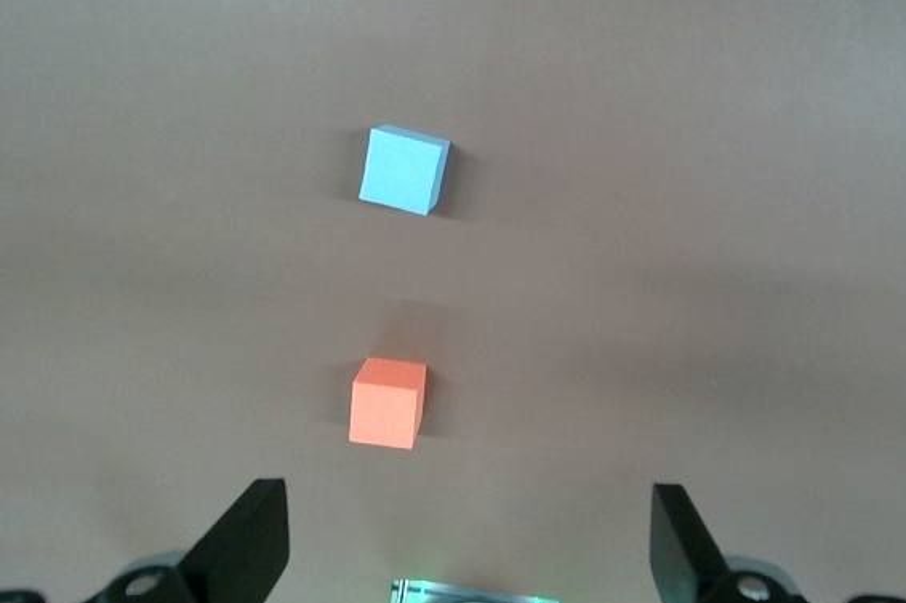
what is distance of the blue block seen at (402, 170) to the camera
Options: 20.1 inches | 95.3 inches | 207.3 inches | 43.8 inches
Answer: 20.1 inches
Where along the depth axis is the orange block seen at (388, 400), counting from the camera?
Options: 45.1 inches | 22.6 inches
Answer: 22.6 inches
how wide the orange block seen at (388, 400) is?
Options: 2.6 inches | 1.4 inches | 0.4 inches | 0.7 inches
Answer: 2.6 inches
